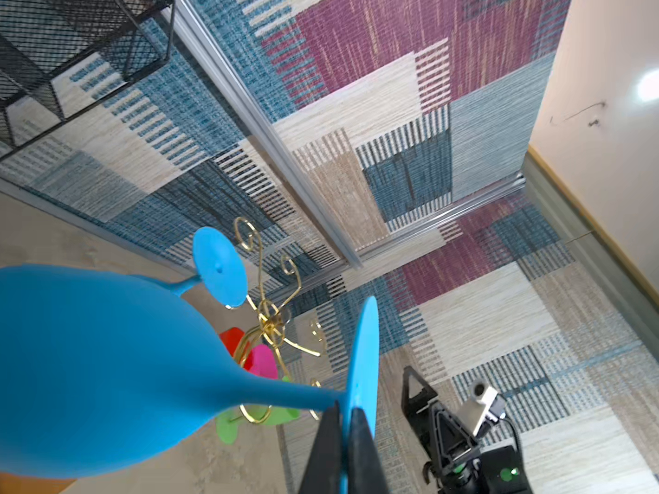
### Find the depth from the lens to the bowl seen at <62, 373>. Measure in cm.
Roughly 11 centimetres

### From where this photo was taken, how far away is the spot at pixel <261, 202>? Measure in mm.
Roughly 736 millimetres

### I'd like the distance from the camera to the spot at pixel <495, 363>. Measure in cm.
Roughly 80 centimetres

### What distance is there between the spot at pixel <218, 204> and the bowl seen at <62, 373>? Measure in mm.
Roughly 628 millimetres

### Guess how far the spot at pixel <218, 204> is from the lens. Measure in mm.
Roughly 704 millimetres

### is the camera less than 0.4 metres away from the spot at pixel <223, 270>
Yes

